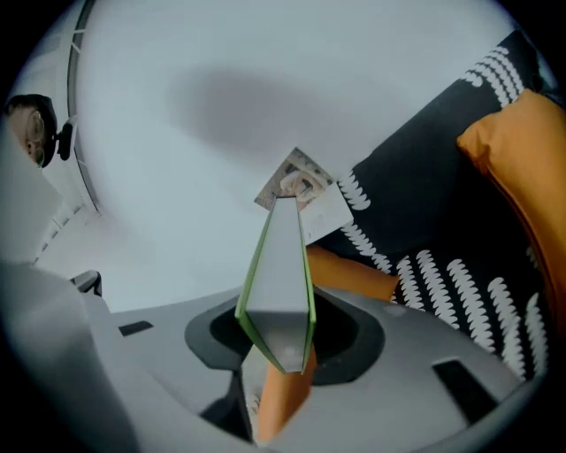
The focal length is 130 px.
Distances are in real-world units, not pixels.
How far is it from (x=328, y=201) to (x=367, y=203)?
98mm

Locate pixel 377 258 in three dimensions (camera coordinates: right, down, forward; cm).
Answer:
(26.8, 10.2, 33.9)

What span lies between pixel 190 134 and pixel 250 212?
330 mm

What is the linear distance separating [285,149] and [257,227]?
306mm

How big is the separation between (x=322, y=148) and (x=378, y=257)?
0.341 meters

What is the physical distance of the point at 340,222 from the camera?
270 millimetres

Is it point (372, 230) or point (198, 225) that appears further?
point (198, 225)

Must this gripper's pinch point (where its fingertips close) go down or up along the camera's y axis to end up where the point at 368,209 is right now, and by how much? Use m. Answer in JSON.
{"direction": "up", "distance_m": 0.090}

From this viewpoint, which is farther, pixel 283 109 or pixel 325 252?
pixel 325 252

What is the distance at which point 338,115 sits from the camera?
24.0cm

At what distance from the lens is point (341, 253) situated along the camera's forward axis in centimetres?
36.4

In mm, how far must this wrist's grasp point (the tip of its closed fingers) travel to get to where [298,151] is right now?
305

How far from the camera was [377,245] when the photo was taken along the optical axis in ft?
1.080

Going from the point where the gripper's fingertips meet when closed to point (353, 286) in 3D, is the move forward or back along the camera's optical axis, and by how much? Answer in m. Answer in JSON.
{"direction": "forward", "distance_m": 0.182}

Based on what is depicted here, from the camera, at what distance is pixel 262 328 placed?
0.079 metres

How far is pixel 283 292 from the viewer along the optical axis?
0.081 metres

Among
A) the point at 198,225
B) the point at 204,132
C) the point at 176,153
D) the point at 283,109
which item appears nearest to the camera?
the point at 283,109

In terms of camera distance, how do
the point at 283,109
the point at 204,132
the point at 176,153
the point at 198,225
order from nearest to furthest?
the point at 283,109 → the point at 204,132 → the point at 176,153 → the point at 198,225

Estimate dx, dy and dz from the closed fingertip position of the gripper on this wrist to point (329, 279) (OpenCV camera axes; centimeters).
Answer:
(11.5, 8.3, 19.9)

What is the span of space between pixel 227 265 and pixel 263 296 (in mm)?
735

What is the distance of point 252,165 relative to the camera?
1.167 ft

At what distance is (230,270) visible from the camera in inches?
28.76

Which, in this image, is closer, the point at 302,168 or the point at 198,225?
the point at 302,168

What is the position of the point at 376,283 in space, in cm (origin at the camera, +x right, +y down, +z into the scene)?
(24.1, 15.8, 29.6)

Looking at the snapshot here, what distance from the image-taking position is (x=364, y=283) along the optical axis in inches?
11.52

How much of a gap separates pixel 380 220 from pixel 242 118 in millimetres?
437

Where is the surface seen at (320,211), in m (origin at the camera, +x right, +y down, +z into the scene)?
(0.092, -0.034, 0.342)
